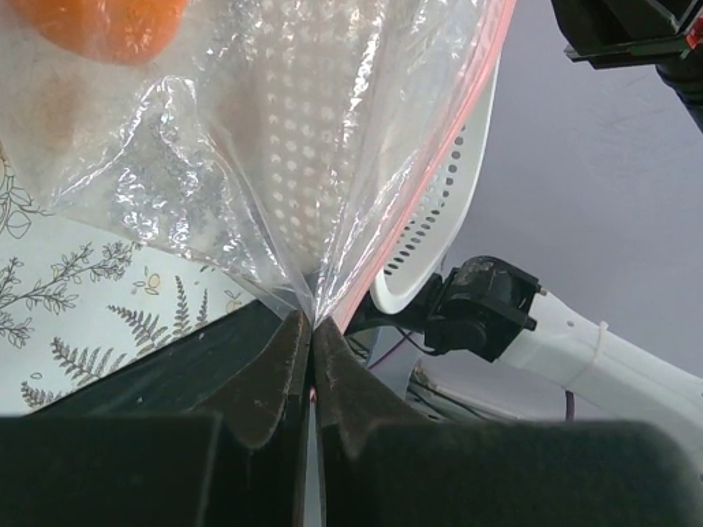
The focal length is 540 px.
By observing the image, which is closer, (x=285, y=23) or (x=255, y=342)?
(x=285, y=23)

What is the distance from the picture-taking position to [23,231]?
0.183 m

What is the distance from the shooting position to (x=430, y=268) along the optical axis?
39.2 cm

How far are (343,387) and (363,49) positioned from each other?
0.125 m

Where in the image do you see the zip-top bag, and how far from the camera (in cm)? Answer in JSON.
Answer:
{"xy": [204, 133], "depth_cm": 19.7}

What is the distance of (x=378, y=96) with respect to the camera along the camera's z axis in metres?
0.175

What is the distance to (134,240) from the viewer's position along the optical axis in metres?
0.230

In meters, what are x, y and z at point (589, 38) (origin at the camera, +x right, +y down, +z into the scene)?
(0.120, -0.113, 0.276)

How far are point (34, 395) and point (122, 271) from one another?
6.1cm

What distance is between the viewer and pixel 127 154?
0.650 ft

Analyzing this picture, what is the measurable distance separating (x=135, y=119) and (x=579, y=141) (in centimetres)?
64.4

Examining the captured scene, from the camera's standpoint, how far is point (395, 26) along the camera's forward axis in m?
0.180

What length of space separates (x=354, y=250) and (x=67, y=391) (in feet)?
0.484

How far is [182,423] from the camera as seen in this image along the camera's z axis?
0.033 metres

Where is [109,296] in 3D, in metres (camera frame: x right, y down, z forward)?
(-0.106, 0.015, 0.228)

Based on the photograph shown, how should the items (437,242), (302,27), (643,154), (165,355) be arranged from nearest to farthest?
(302,27), (165,355), (437,242), (643,154)

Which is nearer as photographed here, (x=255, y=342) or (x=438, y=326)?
(x=255, y=342)

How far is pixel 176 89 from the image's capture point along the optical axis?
0.635 feet
